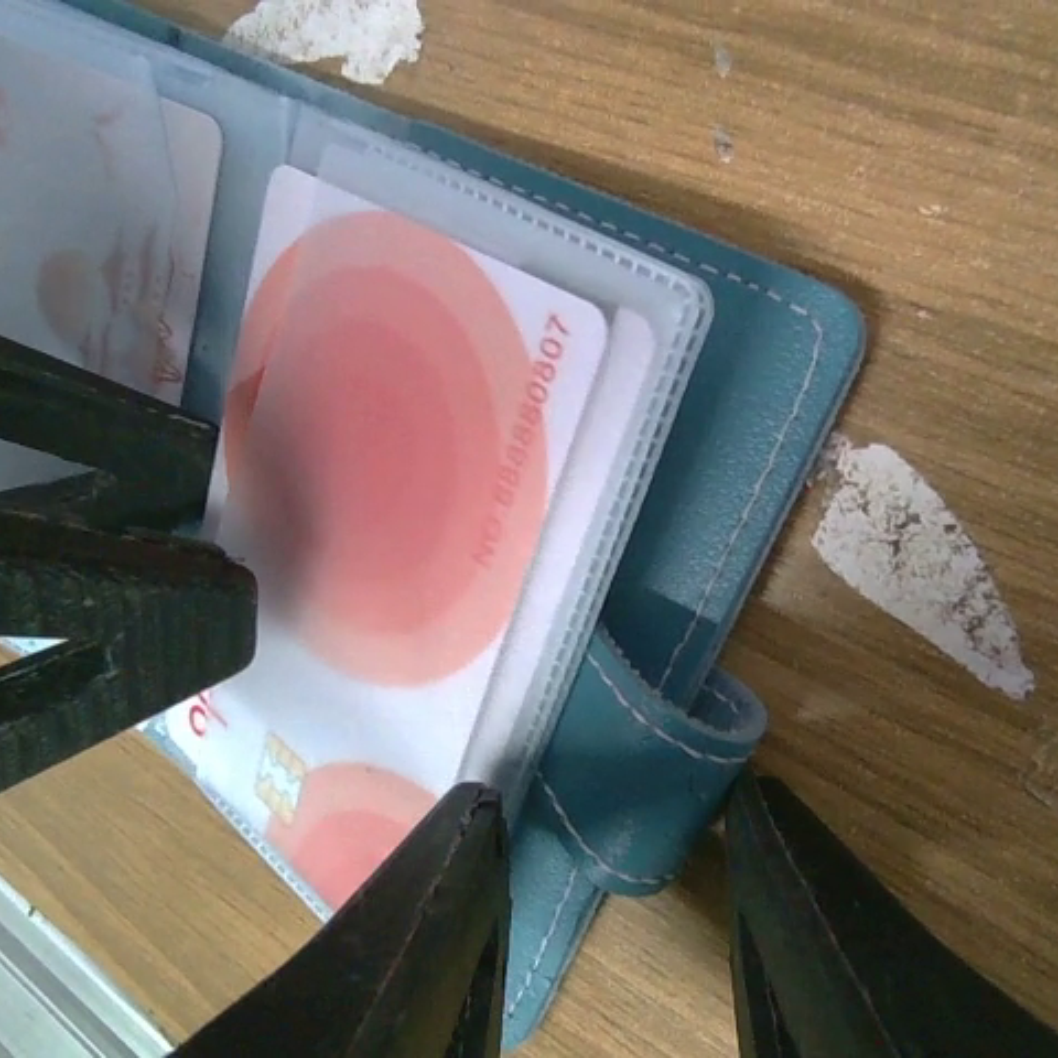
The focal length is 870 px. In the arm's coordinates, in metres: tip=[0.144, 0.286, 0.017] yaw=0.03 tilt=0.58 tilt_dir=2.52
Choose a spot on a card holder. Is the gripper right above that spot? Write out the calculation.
Card holder: at (657, 732)
Going straight down, the gripper lands at: (618, 828)
Error right in the image ≈ 0.007 m
Error up in the image ≈ 0.014 m
Image right, in the arm's axes = (cos(yaw), sin(yaw)) = (cos(0.03), sin(0.03)) = (1.000, 0.030)
Image up, in the arm's axes = (-sin(yaw), cos(yaw)) = (-0.030, 1.000)
Move = error right · image right + error up · image up = 0.007 · (1.000, 0.030) + 0.014 · (-0.030, 1.000) = (0.007, 0.014) m
Target = tip + move = (0.144, 0.286) + (0.007, 0.014) = (0.151, 0.300) m
Distance to move = √(0.007² + 0.014²) = 0.016 m
Lined up (within 0.02 m)? 0.016 < 0.02, so yes
